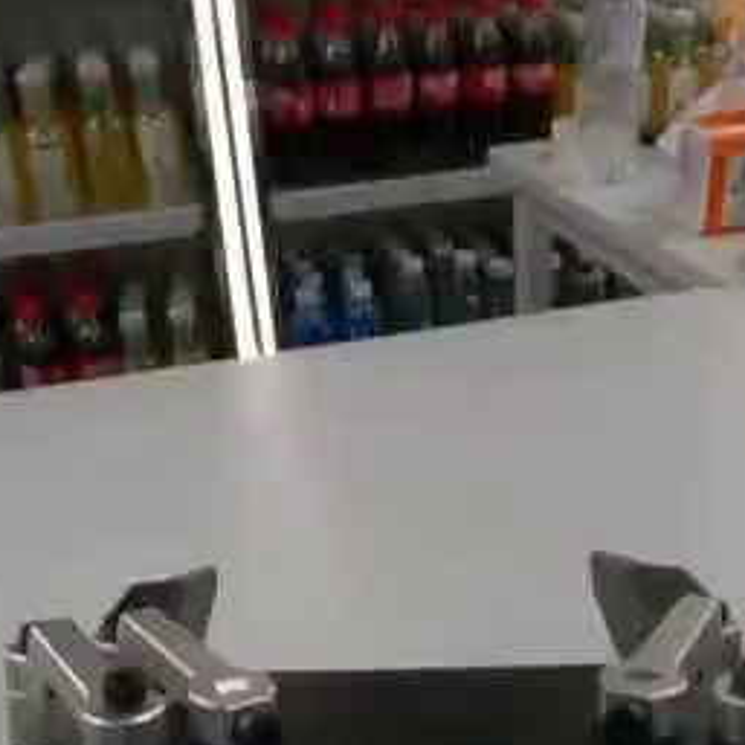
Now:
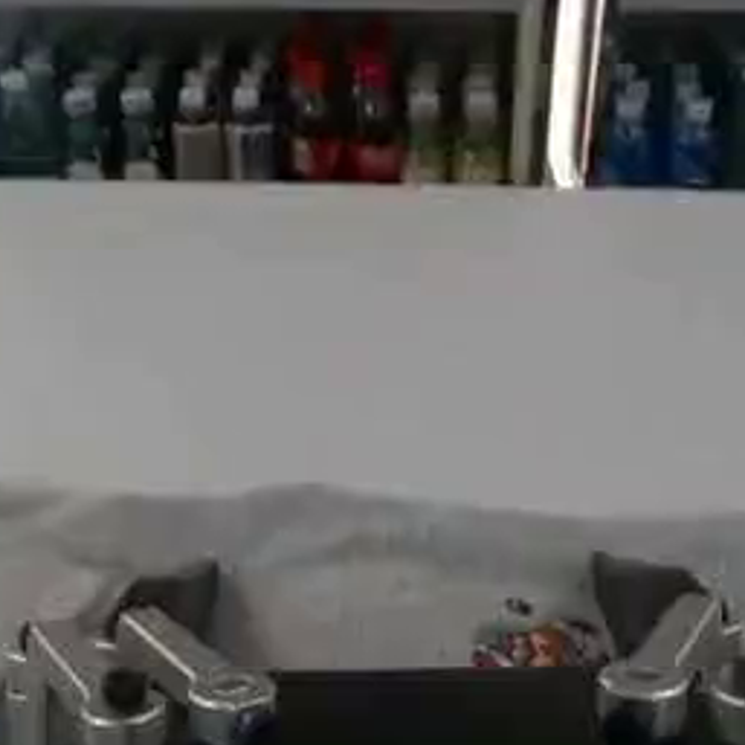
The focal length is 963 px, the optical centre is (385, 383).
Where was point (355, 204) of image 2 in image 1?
[14, 403]
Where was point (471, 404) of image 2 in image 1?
[78, 510]
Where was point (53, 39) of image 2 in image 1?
out of view
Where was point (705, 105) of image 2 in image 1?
[366, 285]
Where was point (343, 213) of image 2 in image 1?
[5, 410]
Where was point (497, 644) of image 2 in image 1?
hidden
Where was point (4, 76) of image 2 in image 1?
out of view
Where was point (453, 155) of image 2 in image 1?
[165, 357]
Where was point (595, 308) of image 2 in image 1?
[172, 439]
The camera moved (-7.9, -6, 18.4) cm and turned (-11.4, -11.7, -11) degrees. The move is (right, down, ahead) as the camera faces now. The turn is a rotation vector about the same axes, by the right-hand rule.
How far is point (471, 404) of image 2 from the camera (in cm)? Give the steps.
Match in image 1: (78, 510)
Lens distortion: small
With the camera's turn undone = (78, 510) rotated by (11.4, 11.7, 11) degrees = (284, 277)
Shift in x = 284 - 471 = -187 px
Pixels from centre = 284 - 385 = -101 px
Depth = (focal length * move right - pixels from centre * move ahead) / shift = (963 * (-7.9) - (-101) * 18.4) / (-187) = (-7607.7 - (-1858.4)) / (-187) = -5749.3 / (-187) = 30.7 cm
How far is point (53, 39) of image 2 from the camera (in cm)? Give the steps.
Match in image 1: out of view, so can't triangulate
Estimated depth: about 131.1 cm
